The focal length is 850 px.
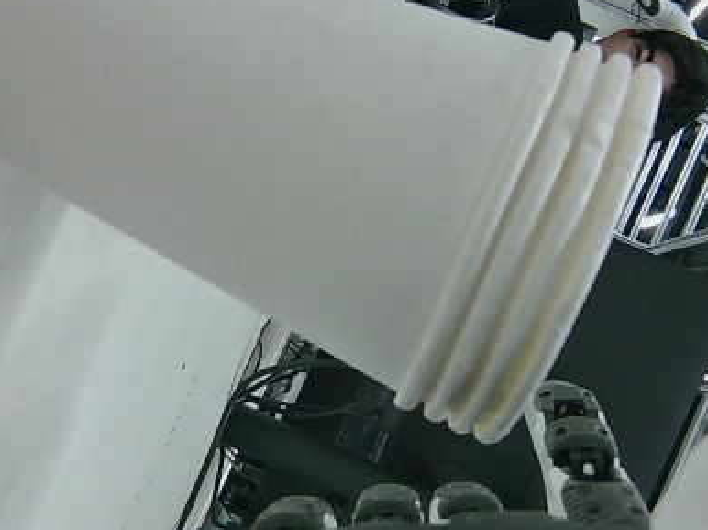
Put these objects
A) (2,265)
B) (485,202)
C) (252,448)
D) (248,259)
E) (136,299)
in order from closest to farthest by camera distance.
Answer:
(485,202), (248,259), (2,265), (136,299), (252,448)

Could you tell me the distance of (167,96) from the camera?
150 millimetres

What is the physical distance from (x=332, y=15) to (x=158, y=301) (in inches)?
8.44

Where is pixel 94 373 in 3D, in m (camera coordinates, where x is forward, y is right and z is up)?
(0.309, -0.093, -0.039)

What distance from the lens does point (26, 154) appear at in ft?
0.553

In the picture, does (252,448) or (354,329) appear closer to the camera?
(354,329)

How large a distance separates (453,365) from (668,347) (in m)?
0.615

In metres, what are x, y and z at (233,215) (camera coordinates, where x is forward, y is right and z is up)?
(0.151, -0.021, 0.009)

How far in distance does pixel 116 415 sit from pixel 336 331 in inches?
8.74

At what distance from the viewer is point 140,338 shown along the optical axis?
342 millimetres

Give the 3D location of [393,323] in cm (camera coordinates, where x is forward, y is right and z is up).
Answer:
(14.7, 0.7, -1.0)

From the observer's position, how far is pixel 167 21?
15.3 cm

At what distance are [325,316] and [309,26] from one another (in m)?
0.051

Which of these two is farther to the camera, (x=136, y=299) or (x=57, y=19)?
(x=136, y=299)

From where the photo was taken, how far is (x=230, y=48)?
0.149 m

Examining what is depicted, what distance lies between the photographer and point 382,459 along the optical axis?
2.455ft

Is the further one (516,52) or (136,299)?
(136,299)

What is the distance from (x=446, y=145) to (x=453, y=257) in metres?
0.018

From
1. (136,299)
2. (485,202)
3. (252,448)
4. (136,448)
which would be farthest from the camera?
(252,448)

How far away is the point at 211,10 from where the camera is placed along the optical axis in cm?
15.3

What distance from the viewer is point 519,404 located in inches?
5.99

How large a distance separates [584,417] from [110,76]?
109mm

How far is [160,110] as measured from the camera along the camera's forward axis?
151 mm
